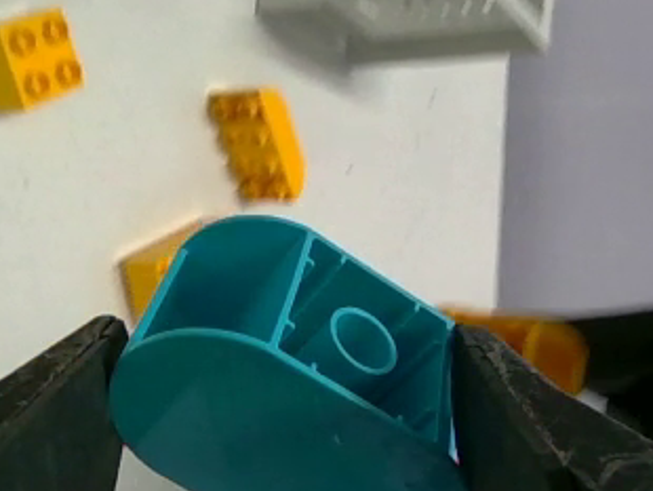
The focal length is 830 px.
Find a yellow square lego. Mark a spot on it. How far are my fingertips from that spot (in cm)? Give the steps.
Where the fingertips would meet: pixel (291, 341), depth ≈ 14.9 cm
Yellow square lego: pixel (26, 60), depth ≈ 30.1 cm
Ahead = object depth - fingertip depth = 30.1 - 14.9 = 15.2 cm
Right of the fingertips ≈ -10.2 cm
Down from the fingertips ≈ -8.5 cm
Distance = sqrt(ahead^2 + right^2 + down^2) = sqrt(15.2^2 + (-10.2)^2 + (-8.5)^2) = 20.2 cm
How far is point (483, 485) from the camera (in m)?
0.123
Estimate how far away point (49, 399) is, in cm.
10.6
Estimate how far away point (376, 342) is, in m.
0.139
